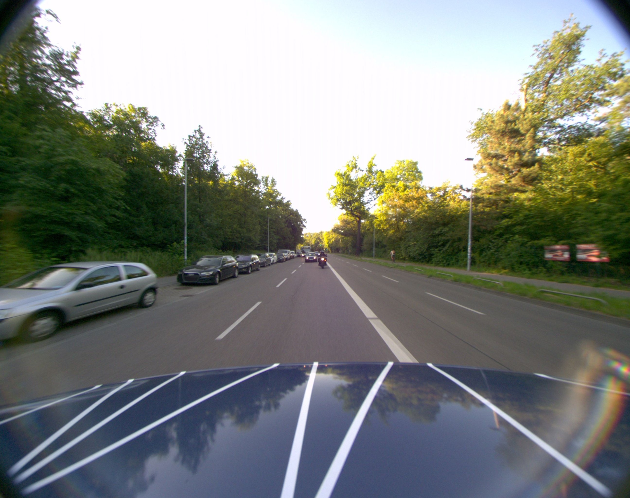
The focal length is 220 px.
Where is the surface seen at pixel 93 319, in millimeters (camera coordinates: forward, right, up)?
(5231, -5255, -1596)

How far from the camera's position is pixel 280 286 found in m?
11.0

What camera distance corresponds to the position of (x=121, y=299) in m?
5.78

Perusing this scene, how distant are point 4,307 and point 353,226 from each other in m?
65.9

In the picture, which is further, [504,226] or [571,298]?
[504,226]

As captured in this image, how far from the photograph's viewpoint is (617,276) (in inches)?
409

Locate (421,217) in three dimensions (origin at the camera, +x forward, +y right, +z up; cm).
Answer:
(2316, 1102, 361)

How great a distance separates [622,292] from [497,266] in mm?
7438

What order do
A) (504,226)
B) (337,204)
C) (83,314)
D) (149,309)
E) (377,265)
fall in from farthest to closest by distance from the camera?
(337,204)
(377,265)
(504,226)
(149,309)
(83,314)

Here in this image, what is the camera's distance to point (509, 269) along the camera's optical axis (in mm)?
15005

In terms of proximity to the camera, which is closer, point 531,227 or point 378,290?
point 378,290

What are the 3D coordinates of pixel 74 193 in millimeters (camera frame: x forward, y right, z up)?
(10147, -11065, 2653)

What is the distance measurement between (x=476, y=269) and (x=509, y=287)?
27.4ft

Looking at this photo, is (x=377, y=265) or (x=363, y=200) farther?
(x=363, y=200)

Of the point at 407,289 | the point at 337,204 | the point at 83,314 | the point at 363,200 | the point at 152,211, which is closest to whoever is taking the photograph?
the point at 83,314

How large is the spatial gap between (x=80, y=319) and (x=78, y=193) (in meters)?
9.25

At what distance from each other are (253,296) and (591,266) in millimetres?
17657

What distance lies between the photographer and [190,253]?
58.2 ft

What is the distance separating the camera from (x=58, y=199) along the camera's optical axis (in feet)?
34.1

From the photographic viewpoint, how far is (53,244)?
10087 millimetres

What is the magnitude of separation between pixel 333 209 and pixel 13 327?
5237 cm

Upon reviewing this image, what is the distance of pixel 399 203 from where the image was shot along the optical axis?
1206 inches

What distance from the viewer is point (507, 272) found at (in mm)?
14972
